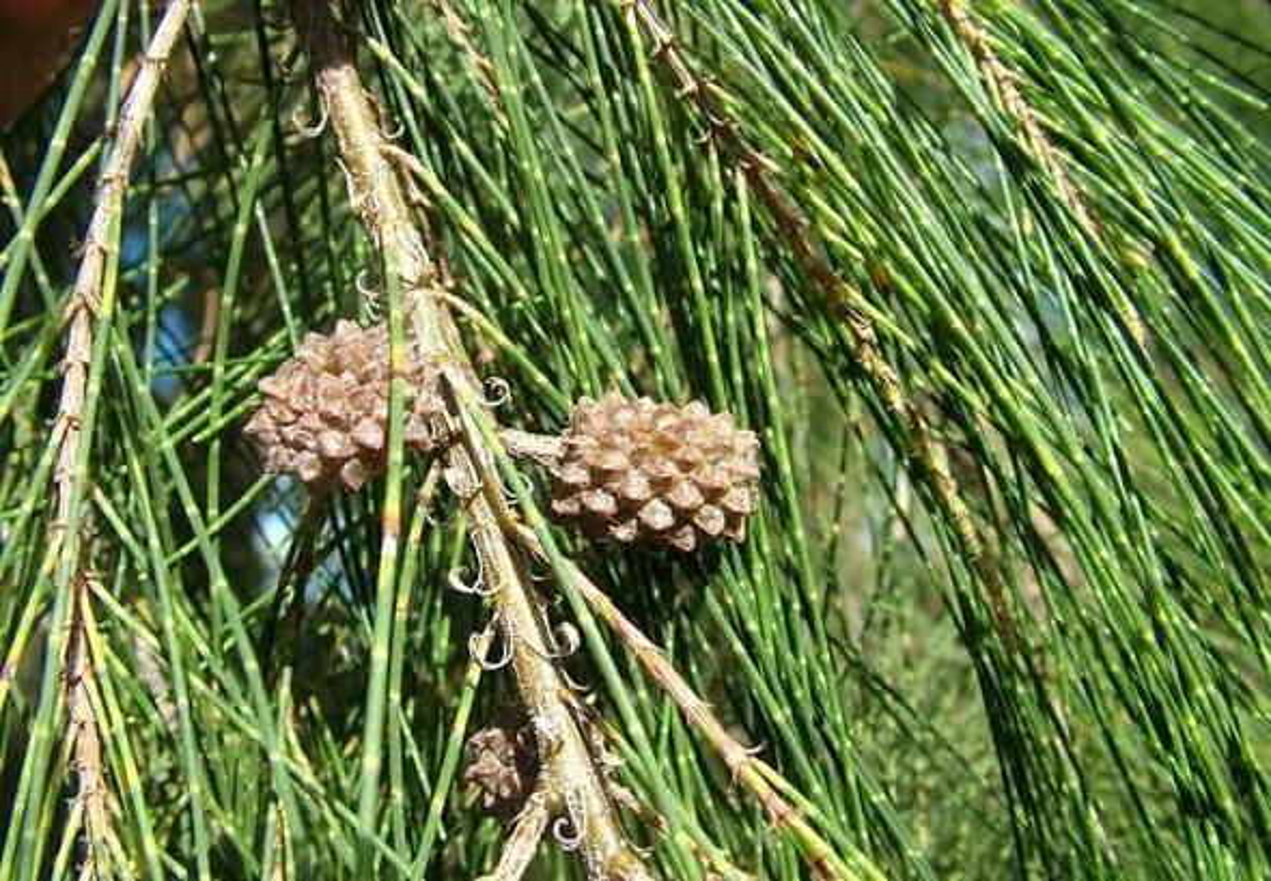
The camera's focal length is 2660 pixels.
How far does the seed cone at pixel (655, 472) lie from the point of view of this shot? Measure in centimeters.
23.2 cm
From the camera's point of view, is the spot at pixel (1125, 143) more than 40 cm away? (Y/N)
N
What's the distance between the seed cone at pixel (655, 472) and the spot at pixel (1216, 472)? Measure in centimeters.
4.8 cm
How far into the scene is the spot at pixel (1216, 472), counting from the camera? Measure in centimeters.
22.9 cm
The spot at pixel (1170, 701) — depth? Measure in centimeters.
22.5 cm
